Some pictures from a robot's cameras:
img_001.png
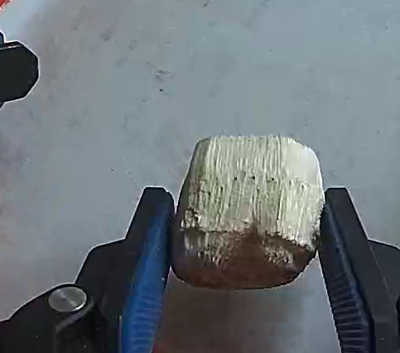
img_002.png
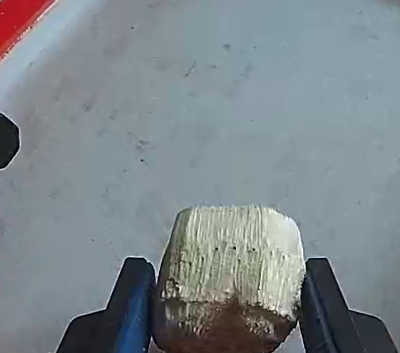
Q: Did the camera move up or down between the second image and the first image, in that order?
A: Down
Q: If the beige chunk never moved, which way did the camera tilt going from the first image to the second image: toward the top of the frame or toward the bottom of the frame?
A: Toward the top of the frame
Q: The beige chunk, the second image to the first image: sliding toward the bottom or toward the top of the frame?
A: Toward the top
